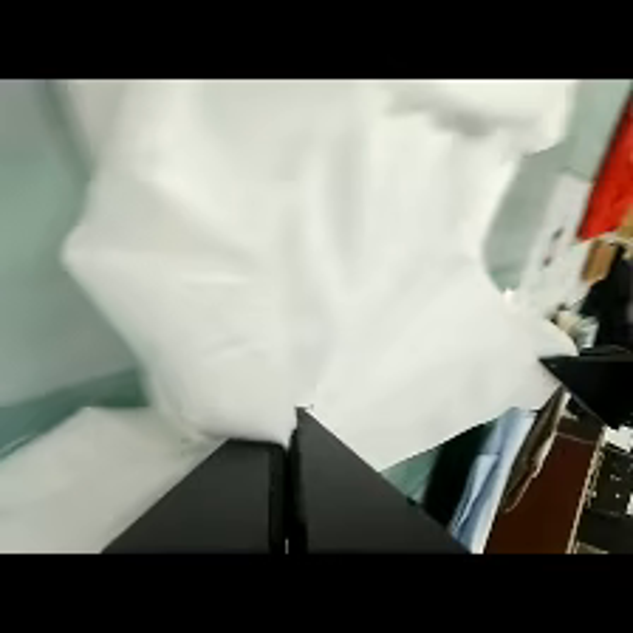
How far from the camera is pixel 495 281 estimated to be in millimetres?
743

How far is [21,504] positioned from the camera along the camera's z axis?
0.25 m

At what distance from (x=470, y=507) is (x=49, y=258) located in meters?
0.74

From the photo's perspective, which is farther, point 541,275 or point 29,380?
point 541,275

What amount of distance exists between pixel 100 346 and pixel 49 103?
9.6 centimetres

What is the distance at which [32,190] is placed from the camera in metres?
0.20

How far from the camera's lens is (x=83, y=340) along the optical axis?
0.831ft

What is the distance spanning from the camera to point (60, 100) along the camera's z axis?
21.0 centimetres

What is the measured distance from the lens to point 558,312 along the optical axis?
1167mm

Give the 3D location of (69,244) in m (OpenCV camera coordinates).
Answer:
(-0.077, -0.028, 0.231)

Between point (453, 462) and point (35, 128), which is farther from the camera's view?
point (453, 462)

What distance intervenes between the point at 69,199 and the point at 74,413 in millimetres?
88

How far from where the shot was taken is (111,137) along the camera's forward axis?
230 mm

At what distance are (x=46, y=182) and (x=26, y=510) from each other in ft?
0.40

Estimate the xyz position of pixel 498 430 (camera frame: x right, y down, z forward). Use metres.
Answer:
(0.260, 0.132, 0.867)

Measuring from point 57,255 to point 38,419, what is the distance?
6.5 cm

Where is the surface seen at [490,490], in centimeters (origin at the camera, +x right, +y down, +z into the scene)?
(24.7, 20.6, 85.7)

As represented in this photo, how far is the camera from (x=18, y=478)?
249mm

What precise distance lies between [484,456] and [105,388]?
679mm

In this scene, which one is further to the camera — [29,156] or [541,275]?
[541,275]

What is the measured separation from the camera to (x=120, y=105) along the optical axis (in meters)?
0.23
